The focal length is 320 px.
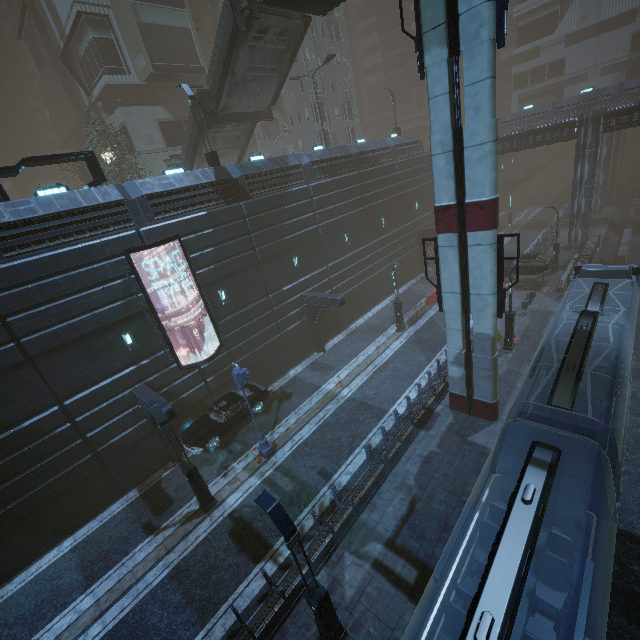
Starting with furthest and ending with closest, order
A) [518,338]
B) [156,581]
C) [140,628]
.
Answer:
[518,338], [156,581], [140,628]

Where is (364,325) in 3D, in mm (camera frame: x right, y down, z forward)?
(3831, 473, 27547)

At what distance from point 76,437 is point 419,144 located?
37.1 metres

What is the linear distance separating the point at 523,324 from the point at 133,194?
24929mm

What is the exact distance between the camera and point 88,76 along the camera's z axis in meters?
32.4

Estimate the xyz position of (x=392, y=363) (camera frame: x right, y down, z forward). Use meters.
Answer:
(4.87, 2.92, 21.48)

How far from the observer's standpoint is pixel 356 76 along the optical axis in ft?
196

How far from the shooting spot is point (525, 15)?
55.2 metres

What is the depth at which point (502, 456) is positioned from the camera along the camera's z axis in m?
10.0

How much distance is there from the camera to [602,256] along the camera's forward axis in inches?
1209

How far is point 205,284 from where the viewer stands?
18.0 meters

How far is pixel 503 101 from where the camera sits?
239 feet

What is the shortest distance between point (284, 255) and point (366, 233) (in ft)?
31.8

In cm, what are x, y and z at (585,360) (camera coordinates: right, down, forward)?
(850, 130, 1025)

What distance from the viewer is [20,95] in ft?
214

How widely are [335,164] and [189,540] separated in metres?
25.4

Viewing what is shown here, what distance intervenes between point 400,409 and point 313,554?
849cm

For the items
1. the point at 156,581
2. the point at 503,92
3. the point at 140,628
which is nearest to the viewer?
the point at 140,628

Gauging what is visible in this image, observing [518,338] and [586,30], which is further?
[586,30]

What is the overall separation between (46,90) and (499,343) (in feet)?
191

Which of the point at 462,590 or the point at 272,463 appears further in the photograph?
the point at 272,463

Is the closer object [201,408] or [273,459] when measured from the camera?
[273,459]

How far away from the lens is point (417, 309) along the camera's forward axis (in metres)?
28.0
